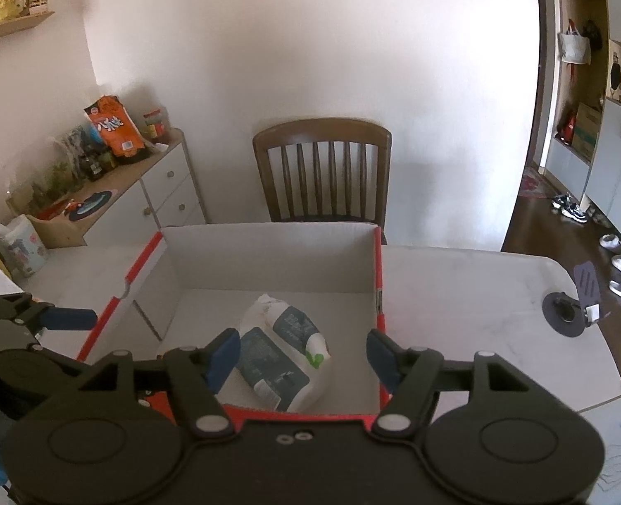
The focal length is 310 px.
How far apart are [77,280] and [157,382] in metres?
0.57

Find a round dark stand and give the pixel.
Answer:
(567,311)

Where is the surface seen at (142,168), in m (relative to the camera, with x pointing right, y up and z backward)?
(-0.521, 0.264, -0.830)

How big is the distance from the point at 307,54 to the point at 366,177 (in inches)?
18.12

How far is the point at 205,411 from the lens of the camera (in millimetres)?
58

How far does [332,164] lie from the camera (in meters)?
1.04

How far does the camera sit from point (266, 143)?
96.4 cm

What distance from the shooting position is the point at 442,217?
1143mm

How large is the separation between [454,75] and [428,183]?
0.42 meters

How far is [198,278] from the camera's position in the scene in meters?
0.41

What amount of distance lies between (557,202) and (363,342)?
2.41 m

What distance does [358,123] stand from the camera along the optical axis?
0.91 m

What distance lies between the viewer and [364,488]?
0.04 meters

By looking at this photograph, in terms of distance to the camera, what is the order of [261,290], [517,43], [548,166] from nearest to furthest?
1. [261,290]
2. [517,43]
3. [548,166]

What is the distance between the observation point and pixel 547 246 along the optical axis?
61.00 inches

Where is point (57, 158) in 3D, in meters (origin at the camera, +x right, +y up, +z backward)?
(-0.796, 0.308, -0.690)

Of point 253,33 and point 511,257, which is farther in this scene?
point 253,33

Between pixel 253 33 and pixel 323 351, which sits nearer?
pixel 323 351
